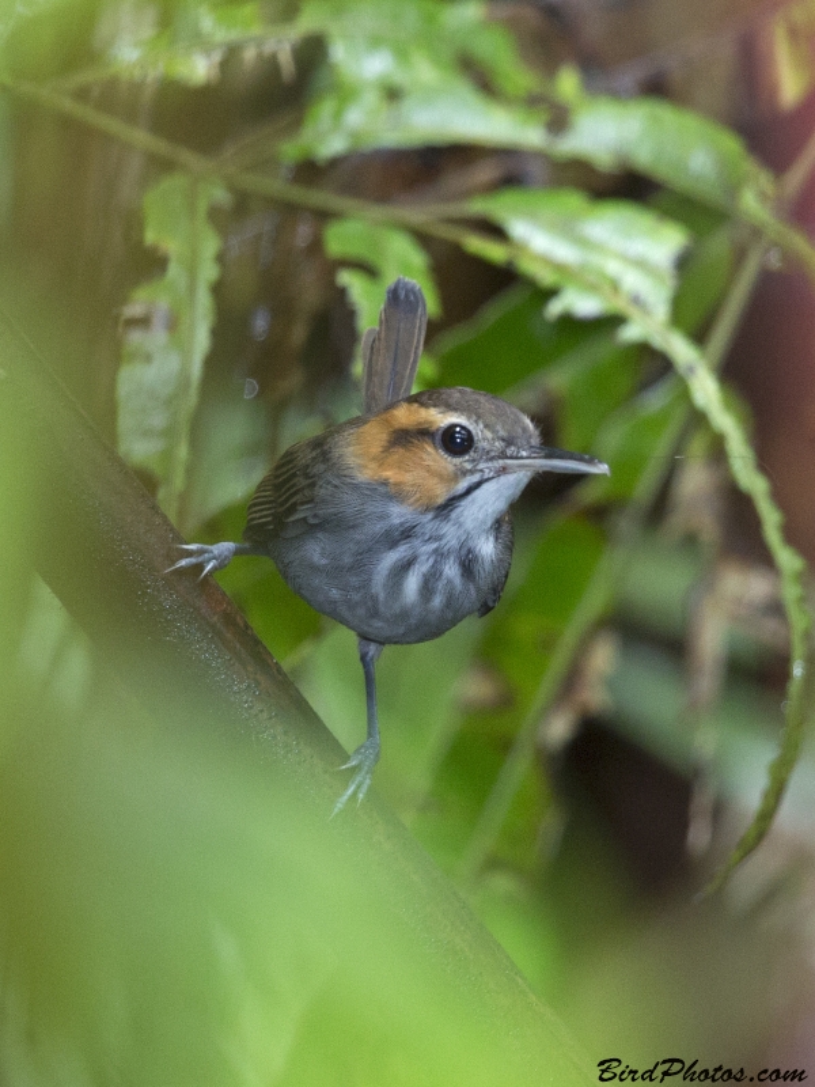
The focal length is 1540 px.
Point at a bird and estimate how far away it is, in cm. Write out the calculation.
Location: (398, 506)
Edge pixels: (333, 811), (423, 294)
Span in the image = sqrt((423 - 333)^2 + (811 - 294)^2) = 525 px
Actual span ≈ 8.7 cm
Depth = focal length * actual span / span in the image = 1540 * 8.7 / 525 = 25.5 cm
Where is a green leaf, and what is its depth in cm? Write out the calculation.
Location: (169, 332)
Edge pixels: (169, 514), (188, 177)
Span in the image = sqrt((188 - 169)^2 + (514 - 177)^2) = 338 px
Actual span ≈ 5.4 cm
Depth = focal length * actual span / span in the image = 1540 * 5.4 / 338 = 24.6 cm
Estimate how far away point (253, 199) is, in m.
0.33
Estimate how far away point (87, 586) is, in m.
0.19
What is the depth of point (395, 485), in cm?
25.4
